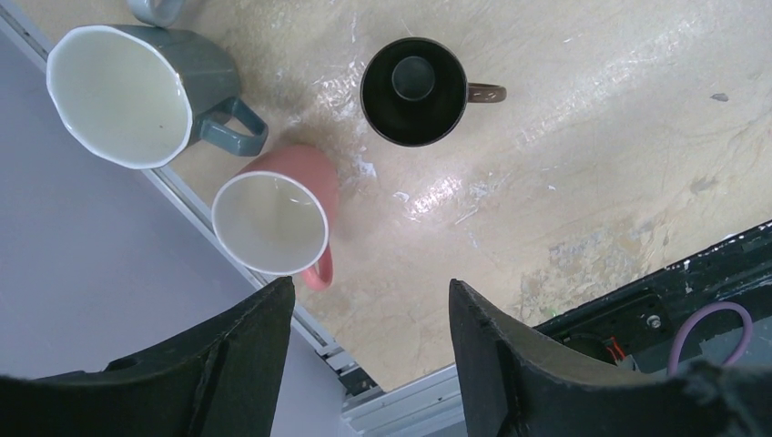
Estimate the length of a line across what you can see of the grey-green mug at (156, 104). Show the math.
Physical size ≈ 8.2 cm
Edges: (151, 27), (161, 165)
Size in pixels = sqrt((161 - 151)^2 + (165 - 27)^2) = 138 px
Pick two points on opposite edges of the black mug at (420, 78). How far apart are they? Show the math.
Physical size ≈ 6.4 cm
Edges: (397, 41), (452, 129)
Size in pixels = sqrt((452 - 397)^2 + (129 - 41)^2) = 104 px
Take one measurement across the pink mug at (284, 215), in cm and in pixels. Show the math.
Physical size ≈ 8.4 cm
Edges: (212, 210), (333, 219)
Size in pixels = sqrt((333 - 212)^2 + (219 - 210)^2) = 121 px
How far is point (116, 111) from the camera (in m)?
0.254
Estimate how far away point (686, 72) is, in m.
0.311
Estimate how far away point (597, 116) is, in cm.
33.0
